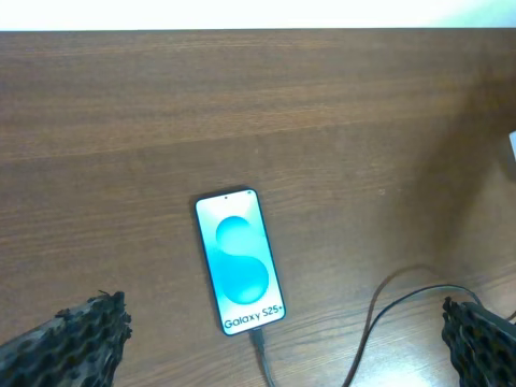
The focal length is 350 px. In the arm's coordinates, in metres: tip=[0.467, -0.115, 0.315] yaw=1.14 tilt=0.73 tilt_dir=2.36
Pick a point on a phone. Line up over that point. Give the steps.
Phone: at (245, 284)
Where the gripper would land: (210, 282)
Gap right in the picture ≈ 0.039 m
Gap up in the picture ≈ -0.002 m
Picture right, in the arm's axes = (cos(yaw), sin(yaw)) = (cos(1.14), sin(1.14)) = (0.418, 0.909)
Picture up, in the arm's axes = (-sin(yaw), cos(yaw)) = (-0.909, 0.418)
Move = gap right × picture right + gap up × picture up = 0.039 × (0.418, 0.909) + (-0.002) × (-0.909, 0.418) = (0.018, 0.035) m
Goal = tip + move = (0.467, -0.115) + (0.018, 0.035) = (0.485, -0.080) m
Length of the move = √(0.018² + 0.035²) = 0.039 m
Lined up before the move (within 0.02 m)? 0.039 ≥ 0.02, so no
